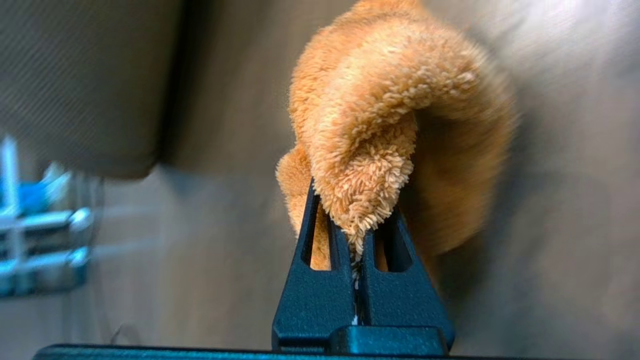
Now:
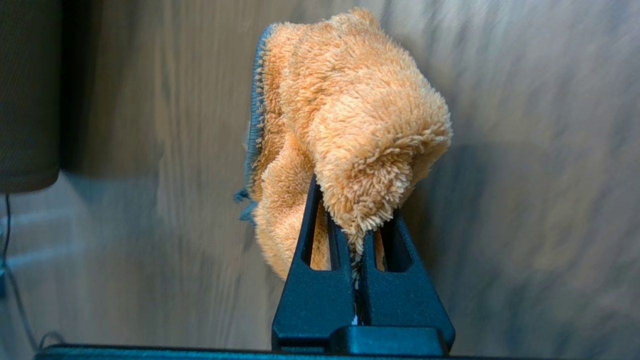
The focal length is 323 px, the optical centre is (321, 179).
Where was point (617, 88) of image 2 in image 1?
out of view
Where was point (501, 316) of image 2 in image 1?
out of view
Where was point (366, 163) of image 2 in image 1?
moved
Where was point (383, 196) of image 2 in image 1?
moved
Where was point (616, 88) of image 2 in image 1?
out of view
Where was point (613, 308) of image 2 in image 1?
out of view
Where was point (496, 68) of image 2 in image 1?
out of view
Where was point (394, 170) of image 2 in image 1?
moved
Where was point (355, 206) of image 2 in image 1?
moved
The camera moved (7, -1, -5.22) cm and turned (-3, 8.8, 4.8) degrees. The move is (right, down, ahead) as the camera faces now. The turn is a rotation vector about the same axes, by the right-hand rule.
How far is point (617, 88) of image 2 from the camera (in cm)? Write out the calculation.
Match in image 1: out of view, so can't triangulate
Estimated depth ≈ 11.4 cm
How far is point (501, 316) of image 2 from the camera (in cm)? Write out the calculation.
Match in image 1: out of view, so can't triangulate
Estimated depth ≈ 14.9 cm
